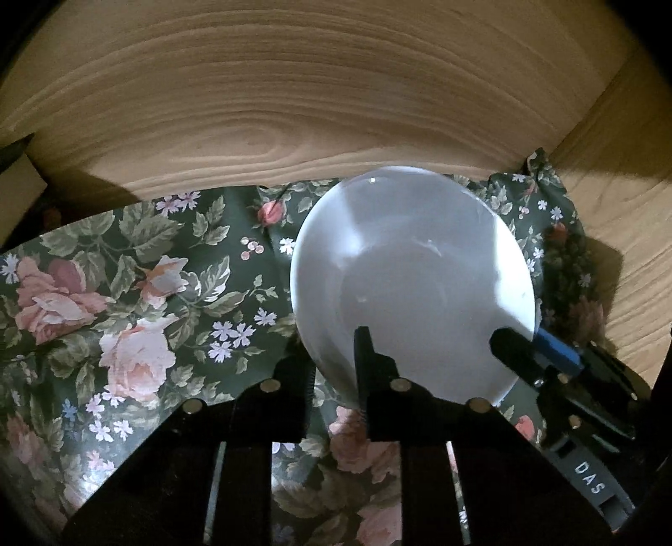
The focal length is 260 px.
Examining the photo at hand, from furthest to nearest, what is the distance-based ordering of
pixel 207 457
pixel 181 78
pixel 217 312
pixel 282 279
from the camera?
1. pixel 282 279
2. pixel 217 312
3. pixel 181 78
4. pixel 207 457

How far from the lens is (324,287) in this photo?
0.132 metres

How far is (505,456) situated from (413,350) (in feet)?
0.326

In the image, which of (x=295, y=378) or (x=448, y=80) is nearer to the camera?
(x=295, y=378)

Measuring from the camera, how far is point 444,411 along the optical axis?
0.065 metres

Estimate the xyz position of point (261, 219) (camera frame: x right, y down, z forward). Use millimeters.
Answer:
(-49, -34, 162)

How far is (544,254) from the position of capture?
8.12 inches

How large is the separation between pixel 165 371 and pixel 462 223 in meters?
0.199

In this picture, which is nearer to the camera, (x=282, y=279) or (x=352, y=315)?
(x=352, y=315)

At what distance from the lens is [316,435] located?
0.381 ft

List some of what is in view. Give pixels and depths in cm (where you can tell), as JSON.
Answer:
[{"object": "wooden back wall", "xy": [294, 105], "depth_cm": 11.5}, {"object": "small box", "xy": [17, 189]}, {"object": "white plate", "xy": [413, 285], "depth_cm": 15.7}, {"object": "dark floral cloth", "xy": [138, 294], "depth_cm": 11.3}]

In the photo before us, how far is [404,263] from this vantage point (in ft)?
0.521

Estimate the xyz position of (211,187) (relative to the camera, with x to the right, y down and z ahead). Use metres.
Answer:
(-0.082, -0.055, 0.150)

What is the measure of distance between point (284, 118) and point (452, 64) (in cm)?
10.3

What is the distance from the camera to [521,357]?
0.326 feet

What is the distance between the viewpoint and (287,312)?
0.148 m

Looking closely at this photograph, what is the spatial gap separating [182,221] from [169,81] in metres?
0.078

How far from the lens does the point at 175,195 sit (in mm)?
116
